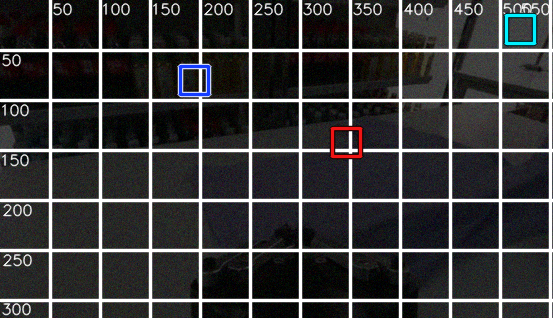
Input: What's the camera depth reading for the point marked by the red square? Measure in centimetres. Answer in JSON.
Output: {"result_cm": 59.4}
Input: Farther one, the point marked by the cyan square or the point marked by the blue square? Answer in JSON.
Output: {"result": "point marked by the cyan square"}
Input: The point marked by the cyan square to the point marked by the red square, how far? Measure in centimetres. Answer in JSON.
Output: {"result_cm": 293.1}
